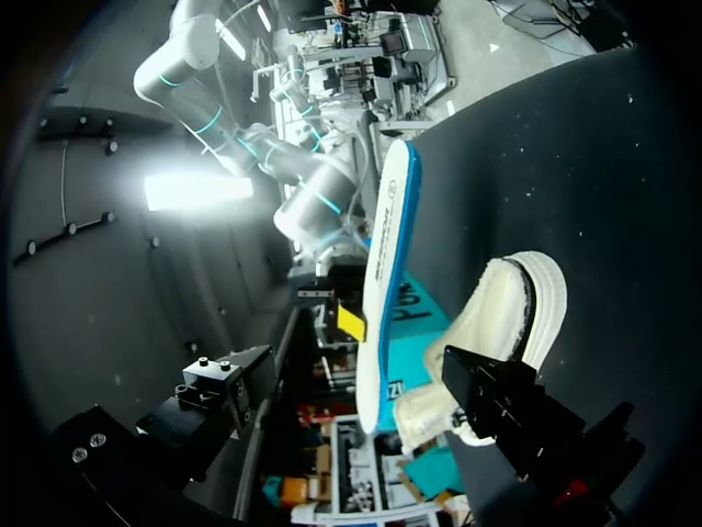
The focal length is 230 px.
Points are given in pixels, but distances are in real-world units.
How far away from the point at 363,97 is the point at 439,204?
3305mm

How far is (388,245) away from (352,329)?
10.1 cm

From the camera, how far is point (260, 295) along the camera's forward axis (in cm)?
480.2

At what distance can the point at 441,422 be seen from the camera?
0.19m

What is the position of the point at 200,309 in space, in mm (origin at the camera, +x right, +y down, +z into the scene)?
(-2328, 564, 2790)

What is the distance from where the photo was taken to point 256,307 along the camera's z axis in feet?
14.93

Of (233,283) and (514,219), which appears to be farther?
(233,283)

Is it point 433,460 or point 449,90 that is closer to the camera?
point 433,460

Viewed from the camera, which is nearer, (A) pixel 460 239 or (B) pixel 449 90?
(A) pixel 460 239

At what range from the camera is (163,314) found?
2049 millimetres

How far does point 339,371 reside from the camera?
13.902 feet

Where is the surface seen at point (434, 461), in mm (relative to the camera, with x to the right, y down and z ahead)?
(518, 1303, 1116)

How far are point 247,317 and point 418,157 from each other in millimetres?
4721

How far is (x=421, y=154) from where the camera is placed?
41.6 centimetres

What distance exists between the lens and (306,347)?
15.333 feet

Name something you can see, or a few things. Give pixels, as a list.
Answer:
- insole (384,265)

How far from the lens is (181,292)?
2.44 m

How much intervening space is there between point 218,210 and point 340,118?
289.0cm
